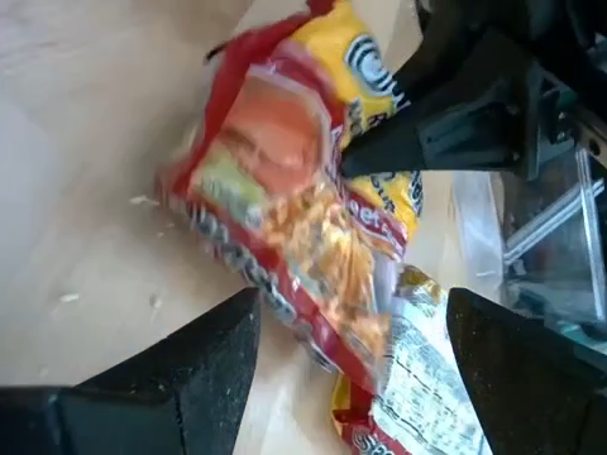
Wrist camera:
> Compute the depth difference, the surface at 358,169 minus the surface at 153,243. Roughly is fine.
0.04 m
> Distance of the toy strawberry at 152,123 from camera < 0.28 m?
I can't find the toy strawberry in this picture.
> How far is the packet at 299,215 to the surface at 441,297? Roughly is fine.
0.13 m
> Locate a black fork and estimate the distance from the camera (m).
I can't find the black fork in this picture.
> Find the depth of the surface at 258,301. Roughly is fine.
0.10 m
